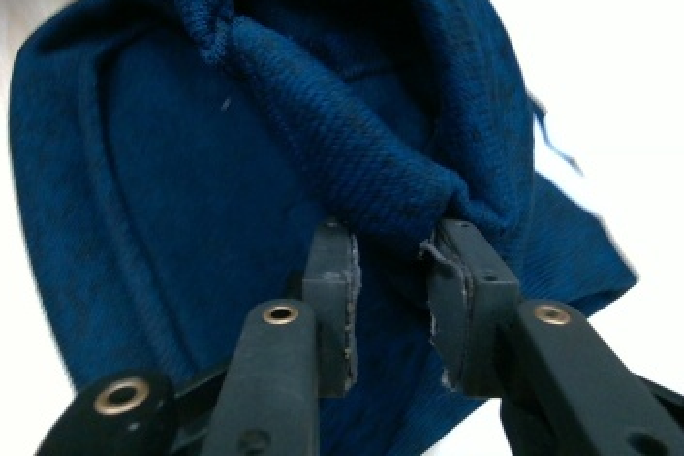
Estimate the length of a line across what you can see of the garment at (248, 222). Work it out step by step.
Physical size ≈ 21.4 cm
Edge pixels: (24, 222), (599, 222)
Size in the image = 599 - 24 = 575 px
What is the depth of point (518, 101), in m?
0.143
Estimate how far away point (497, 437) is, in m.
0.131
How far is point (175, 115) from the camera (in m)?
0.181
